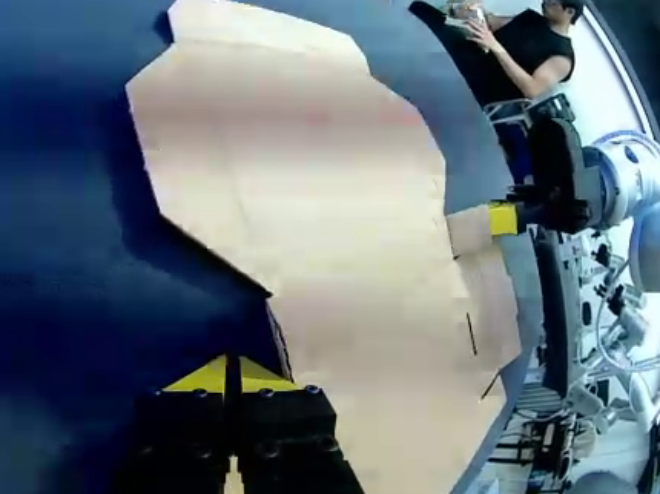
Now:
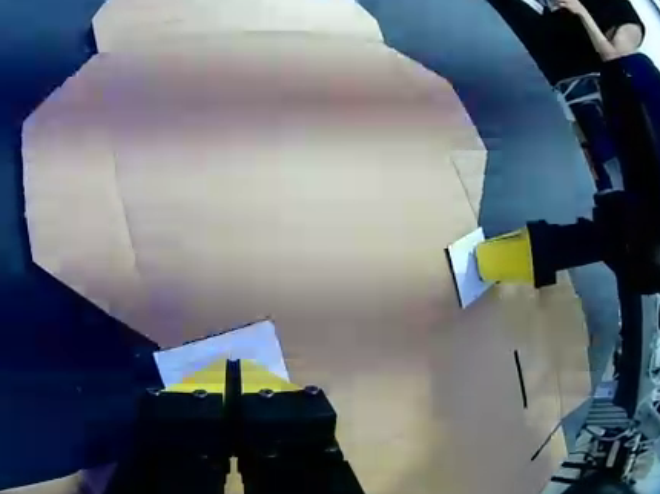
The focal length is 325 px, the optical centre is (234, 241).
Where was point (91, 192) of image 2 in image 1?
[199, 165]
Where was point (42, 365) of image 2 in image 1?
[163, 324]
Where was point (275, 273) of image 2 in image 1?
[332, 239]
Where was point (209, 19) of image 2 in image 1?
[256, 35]
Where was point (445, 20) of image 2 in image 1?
[407, 52]
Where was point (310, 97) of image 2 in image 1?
[334, 112]
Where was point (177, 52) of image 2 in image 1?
[240, 60]
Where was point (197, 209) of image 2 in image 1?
[279, 188]
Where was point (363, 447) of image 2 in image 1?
[393, 371]
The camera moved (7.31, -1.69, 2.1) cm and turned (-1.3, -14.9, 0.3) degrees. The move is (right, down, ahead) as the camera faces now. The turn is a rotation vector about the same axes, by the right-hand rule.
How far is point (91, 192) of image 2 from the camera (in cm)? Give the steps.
Same point in image 1: (199, 165)
Lens distortion: too large to triangulate
Depth by eye ≈ 11.2 cm
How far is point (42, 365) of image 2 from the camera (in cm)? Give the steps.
Same point in image 1: (163, 324)
Lens distortion: too large to triangulate
Depth by eye ≈ 9.5 cm
